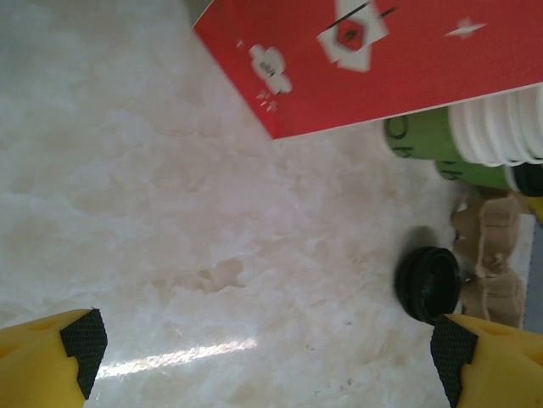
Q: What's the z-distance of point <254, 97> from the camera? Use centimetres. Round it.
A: Roughly 26 cm
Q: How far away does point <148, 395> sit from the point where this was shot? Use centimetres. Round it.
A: Roughly 26 cm
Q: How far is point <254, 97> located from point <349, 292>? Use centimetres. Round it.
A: Roughly 23 cm
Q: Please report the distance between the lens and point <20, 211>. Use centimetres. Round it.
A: Roughly 21 cm
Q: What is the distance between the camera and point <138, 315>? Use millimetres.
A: Roughly 249 mm
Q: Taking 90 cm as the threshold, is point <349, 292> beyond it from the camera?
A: No
